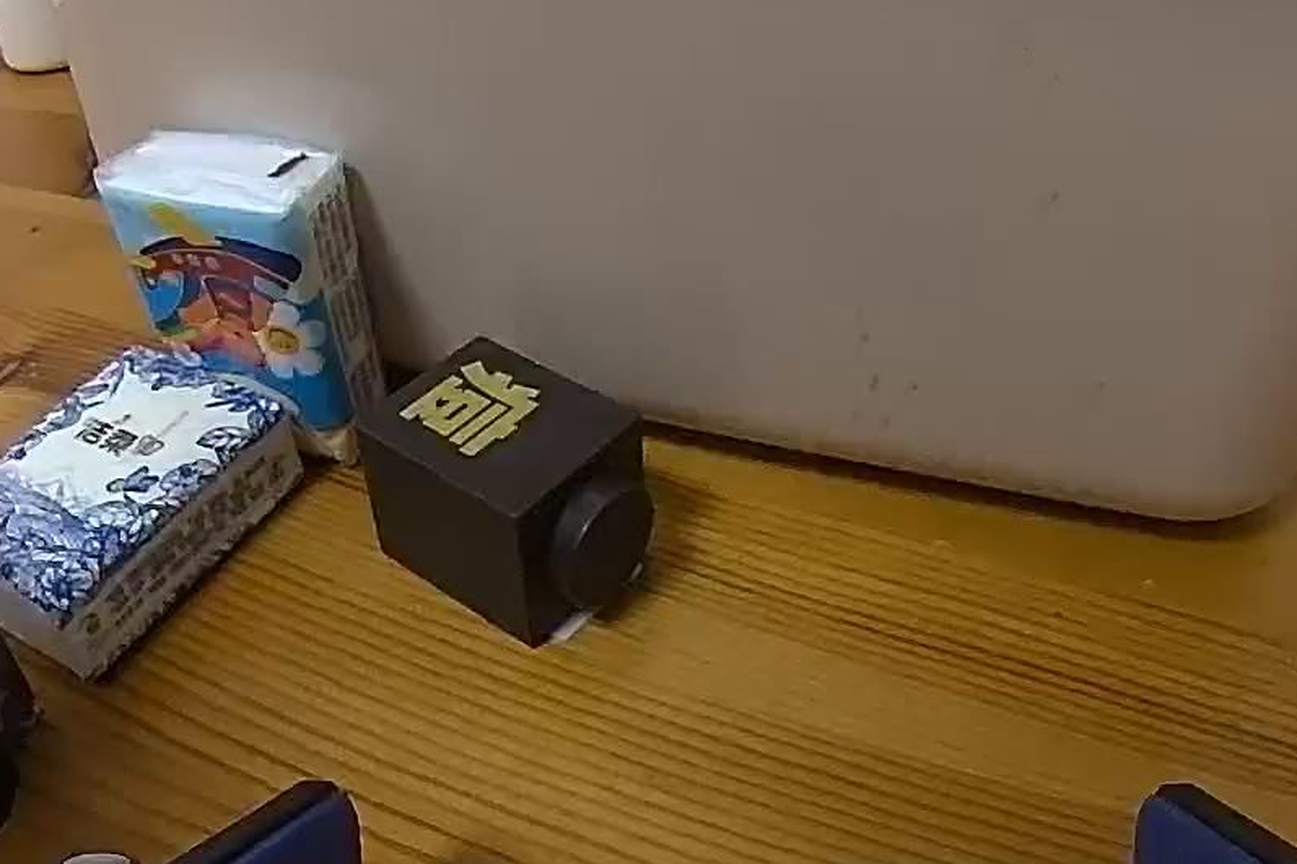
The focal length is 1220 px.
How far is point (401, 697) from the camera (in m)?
0.197
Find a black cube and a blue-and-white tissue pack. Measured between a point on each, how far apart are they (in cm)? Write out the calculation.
Black cube: pixel (508, 480), depth: about 19.1 cm
Blue-and-white tissue pack: pixel (165, 459), depth: about 20.4 cm
Gap across the image: about 7.0 cm
Depth gap = 20.4 - 19.1 = 1.3 cm
Straight-line distance = sqrt(gap across the image^2 + depth gap^2) = sqrt(7.0^2 + 1.3^2) = 7.1 cm
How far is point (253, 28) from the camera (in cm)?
18.7
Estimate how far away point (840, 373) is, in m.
0.216
